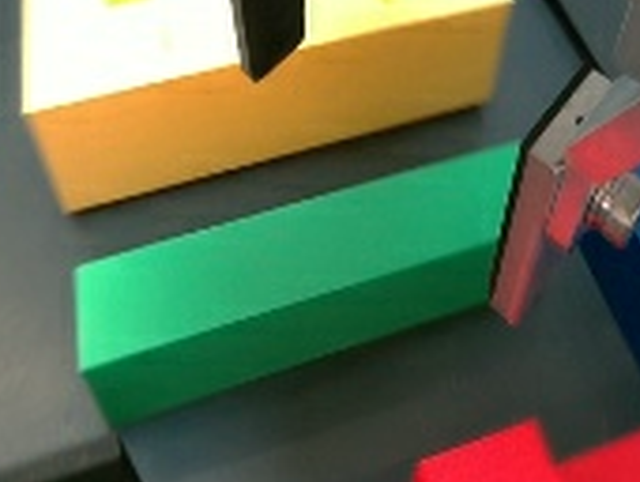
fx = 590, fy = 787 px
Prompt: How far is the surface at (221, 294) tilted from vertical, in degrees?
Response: 90

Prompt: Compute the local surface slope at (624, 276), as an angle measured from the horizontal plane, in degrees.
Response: 90

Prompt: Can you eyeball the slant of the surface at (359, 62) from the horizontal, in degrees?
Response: 89

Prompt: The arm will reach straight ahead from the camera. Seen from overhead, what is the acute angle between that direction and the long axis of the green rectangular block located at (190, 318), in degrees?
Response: 74

